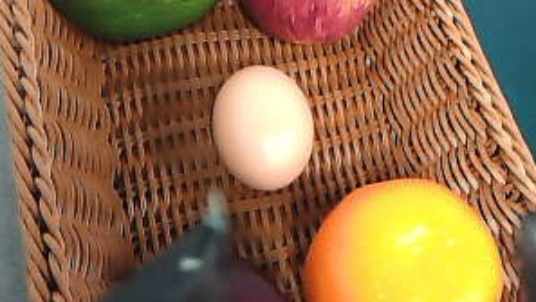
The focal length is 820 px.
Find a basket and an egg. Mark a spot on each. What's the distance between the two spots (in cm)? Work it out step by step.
Basket: at (116, 161), depth ≈ 36.1 cm
Egg: at (260, 120), depth ≈ 34.6 cm
Difference in the image plane ≈ 6.8 cm
Depth difference = 36.1 - 34.6 = 1.5 cm
Straight-line distance = √(difference in the image plane² + depth difference²) = √(6.8² + 1.5²) = 7.0 cm
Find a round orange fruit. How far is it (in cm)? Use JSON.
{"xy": [401, 270], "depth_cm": 30.1}
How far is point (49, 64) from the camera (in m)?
0.338
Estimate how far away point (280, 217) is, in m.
0.366
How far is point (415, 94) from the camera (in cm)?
39.0
